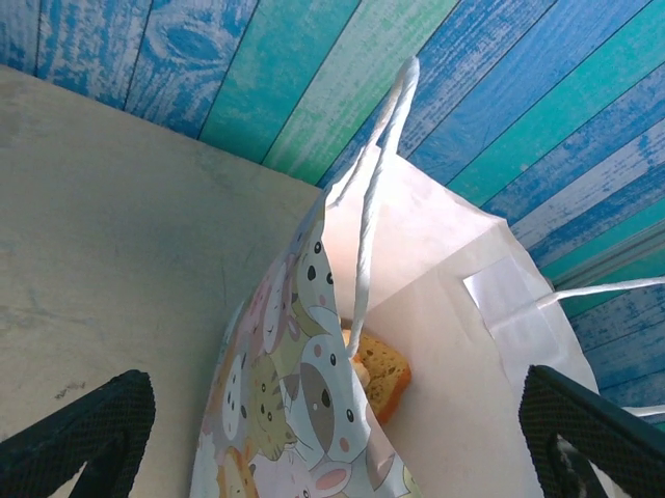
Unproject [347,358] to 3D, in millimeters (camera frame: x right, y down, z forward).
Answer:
(5, 40, 147)

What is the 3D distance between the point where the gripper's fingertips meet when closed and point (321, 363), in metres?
0.067

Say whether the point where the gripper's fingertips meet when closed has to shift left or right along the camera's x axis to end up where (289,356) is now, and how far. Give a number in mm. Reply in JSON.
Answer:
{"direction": "left", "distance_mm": 21}

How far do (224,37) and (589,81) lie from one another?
1.548ft

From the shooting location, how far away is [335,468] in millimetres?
152

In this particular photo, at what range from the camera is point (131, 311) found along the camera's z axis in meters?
0.374

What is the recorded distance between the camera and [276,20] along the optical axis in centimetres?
44.6

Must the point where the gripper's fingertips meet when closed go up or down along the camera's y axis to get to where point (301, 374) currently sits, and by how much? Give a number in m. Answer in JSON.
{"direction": "down", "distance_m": 0.020}

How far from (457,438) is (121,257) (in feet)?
1.115

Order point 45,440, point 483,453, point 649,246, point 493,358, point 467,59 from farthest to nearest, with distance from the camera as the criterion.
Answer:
1. point 649,246
2. point 467,59
3. point 493,358
4. point 483,453
5. point 45,440

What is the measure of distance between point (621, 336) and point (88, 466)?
974 millimetres

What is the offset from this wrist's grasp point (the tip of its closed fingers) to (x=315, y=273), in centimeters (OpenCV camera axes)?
(-0.9, -2.3, 7.6)

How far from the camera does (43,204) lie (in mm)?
382

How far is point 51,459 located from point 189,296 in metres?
0.366

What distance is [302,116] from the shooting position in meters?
0.546

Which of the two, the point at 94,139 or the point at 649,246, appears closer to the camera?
the point at 94,139

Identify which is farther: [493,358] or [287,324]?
[493,358]

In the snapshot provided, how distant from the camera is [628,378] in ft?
2.556

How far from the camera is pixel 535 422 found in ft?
0.291

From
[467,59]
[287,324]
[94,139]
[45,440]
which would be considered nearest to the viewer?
[45,440]

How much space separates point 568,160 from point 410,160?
260mm

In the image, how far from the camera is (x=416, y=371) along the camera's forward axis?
0.323 metres

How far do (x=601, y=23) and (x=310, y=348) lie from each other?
543 mm

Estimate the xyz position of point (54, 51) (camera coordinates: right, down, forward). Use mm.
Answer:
(-314, -222, 450)

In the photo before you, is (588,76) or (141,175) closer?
(141,175)

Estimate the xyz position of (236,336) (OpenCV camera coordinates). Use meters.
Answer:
(-0.073, 0.065, 0.303)

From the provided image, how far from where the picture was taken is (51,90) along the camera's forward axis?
45.4 centimetres
